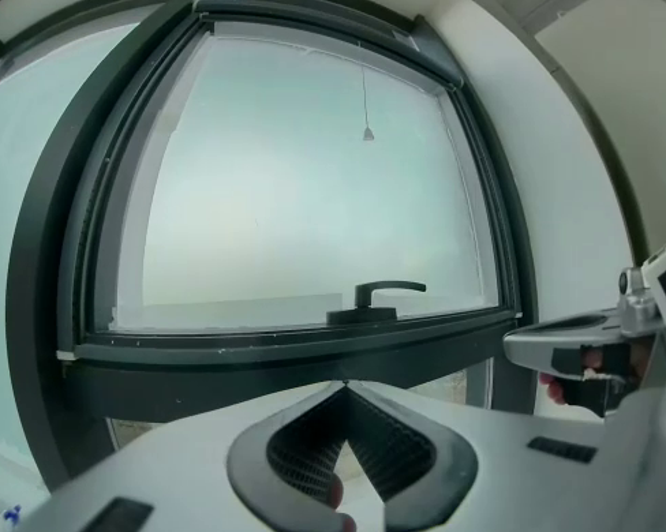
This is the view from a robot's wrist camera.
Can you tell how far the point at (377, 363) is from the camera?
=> 26 centimeters from the camera.
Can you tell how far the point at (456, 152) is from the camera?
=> 55 centimeters from the camera.
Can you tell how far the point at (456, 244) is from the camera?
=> 47 centimeters from the camera.
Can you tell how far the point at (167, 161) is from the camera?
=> 28 centimeters from the camera.
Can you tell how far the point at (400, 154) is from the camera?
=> 47 centimeters from the camera.
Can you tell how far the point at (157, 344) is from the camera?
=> 18 centimeters from the camera.
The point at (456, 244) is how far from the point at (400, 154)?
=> 26 centimeters or so.
